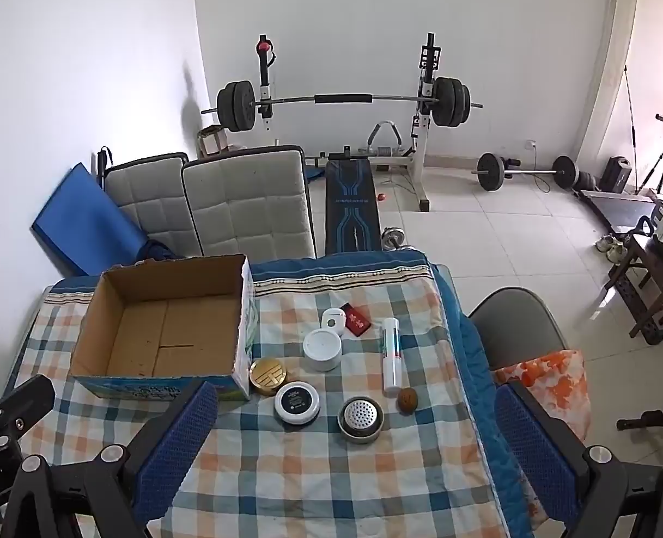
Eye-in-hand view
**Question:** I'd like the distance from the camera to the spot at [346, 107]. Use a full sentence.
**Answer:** Relative to the camera, the spot at [346, 107] sits at a depth of 215cm.

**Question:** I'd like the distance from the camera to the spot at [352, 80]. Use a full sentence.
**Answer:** Relative to the camera, the spot at [352, 80] sits at a depth of 207cm.

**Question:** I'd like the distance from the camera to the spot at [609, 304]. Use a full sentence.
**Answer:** Relative to the camera, the spot at [609, 304] sits at a depth of 152cm.

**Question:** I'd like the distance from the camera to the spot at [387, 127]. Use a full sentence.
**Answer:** Relative to the camera, the spot at [387, 127] sits at a depth of 223cm.

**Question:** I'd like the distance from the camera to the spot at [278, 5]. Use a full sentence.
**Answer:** Relative to the camera, the spot at [278, 5] sits at a depth of 167cm.

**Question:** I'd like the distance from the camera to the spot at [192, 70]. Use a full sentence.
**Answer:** Relative to the camera, the spot at [192, 70] sits at a depth of 180cm.

